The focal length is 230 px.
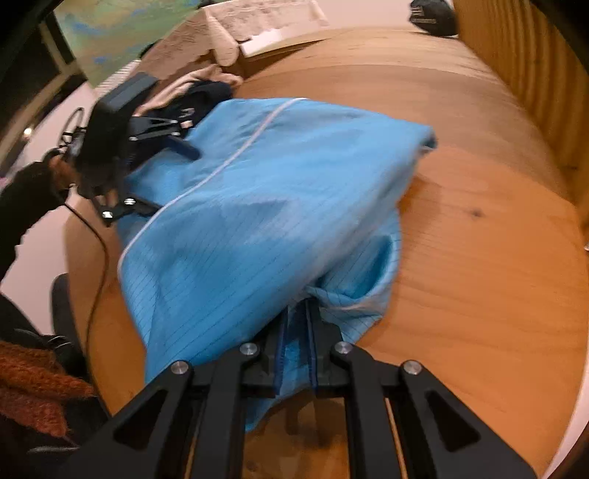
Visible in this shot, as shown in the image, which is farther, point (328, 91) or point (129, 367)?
point (328, 91)

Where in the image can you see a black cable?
(106, 254)

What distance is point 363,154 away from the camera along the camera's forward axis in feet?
0.437

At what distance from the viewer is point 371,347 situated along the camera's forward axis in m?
0.117

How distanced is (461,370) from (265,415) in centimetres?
12.3

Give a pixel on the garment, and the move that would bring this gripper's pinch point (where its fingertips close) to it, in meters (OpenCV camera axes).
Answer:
[257, 203], offset (-0.021, -0.058, -0.012)

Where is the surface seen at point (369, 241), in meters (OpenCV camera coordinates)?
(0.040, -0.002, 0.118)

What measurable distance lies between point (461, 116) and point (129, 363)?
0.487m

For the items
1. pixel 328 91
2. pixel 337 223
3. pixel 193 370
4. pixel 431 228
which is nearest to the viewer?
pixel 193 370

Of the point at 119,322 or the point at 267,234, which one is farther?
the point at 119,322

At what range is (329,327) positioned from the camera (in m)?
0.095

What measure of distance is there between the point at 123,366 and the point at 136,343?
0.119ft

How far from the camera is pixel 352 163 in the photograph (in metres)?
0.130

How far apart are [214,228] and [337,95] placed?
12.66 inches

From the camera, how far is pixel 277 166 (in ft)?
0.509

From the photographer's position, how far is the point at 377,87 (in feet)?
0.981

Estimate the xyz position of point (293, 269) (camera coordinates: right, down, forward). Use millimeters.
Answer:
(-1, 10, 96)

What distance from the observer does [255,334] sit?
0.095m

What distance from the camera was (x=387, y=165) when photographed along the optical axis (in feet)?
0.399
